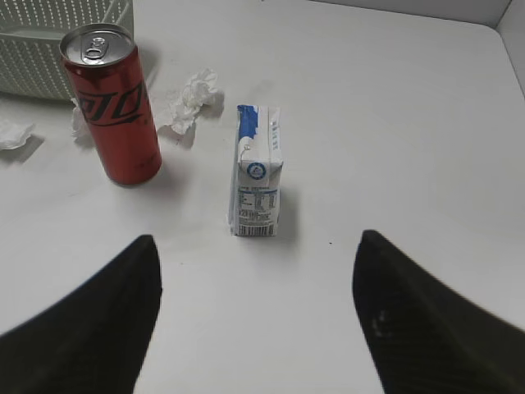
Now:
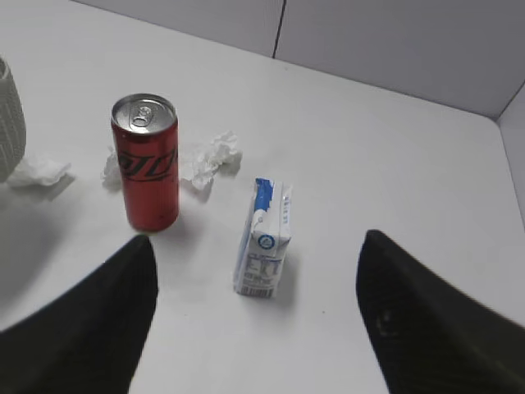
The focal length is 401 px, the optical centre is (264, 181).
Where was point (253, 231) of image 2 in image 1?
[240, 161]
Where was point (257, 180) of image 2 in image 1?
[238, 107]
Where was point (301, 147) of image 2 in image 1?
[288, 79]
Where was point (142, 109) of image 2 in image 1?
[95, 40]
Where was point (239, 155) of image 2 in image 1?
[220, 95]
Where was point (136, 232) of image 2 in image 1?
[118, 187]
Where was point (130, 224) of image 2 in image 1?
[109, 180]
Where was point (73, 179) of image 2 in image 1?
[42, 141]
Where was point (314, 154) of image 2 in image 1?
[303, 85]
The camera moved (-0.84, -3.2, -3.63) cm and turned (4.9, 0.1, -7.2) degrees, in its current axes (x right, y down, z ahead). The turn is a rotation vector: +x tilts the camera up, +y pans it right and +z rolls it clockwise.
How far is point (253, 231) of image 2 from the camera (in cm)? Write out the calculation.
Same point in image 1: (240, 161)
Lens distortion: small
Without the rotation = (240, 161) rotated by (-4.9, -0.1, 7.2) degrees = (240, 192)
Disparity in y = 192 - 231 = -39 px
Pixels from centre = 192 - 181 = 11 px
Depth = (focal length × move down - pixels from centre × move ahead) / disparity = (401 × (-3.2) - 11 × (-3.63)) / (-39) = (-1283.2 - (-39.93)) / (-39) = -1243.27 / (-39) = 31.9 cm
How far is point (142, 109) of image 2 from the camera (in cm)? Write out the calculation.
Same point in image 1: (95, 40)
Lens distortion: small
Without the rotation = (95, 40) rotated by (-4.9, -0.1, 7.2) degrees = (115, 58)
Disparity in y = 58 - 109 = -51 px
Pixels from centre = 58 - 181 = -123 px
Depth = (focal length × move down - pixels from centre × move ahead) / disparity = (401 × (-3.2) - (-123) × (-3.63)) / (-51) = (-1283.2 - 446.49) / (-51) = -1729.69 / (-51) = 33.9 cm
